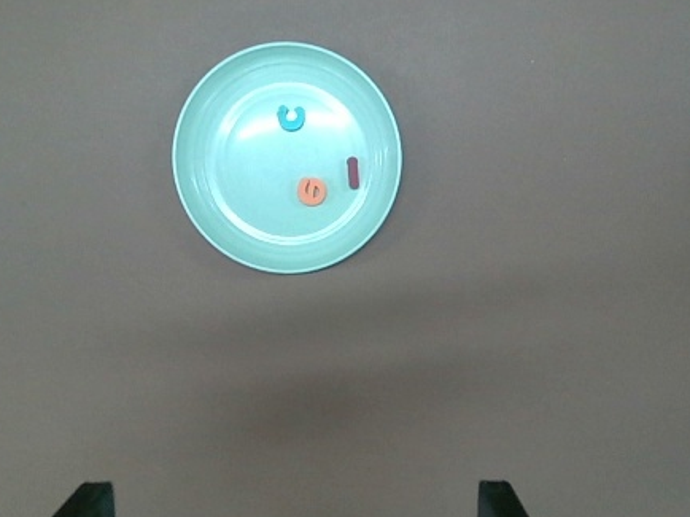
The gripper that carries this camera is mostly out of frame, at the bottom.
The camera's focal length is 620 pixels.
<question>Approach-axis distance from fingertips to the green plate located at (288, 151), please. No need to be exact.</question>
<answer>roughly 0.40 m</answer>
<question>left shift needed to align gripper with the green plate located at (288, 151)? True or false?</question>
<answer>true</answer>
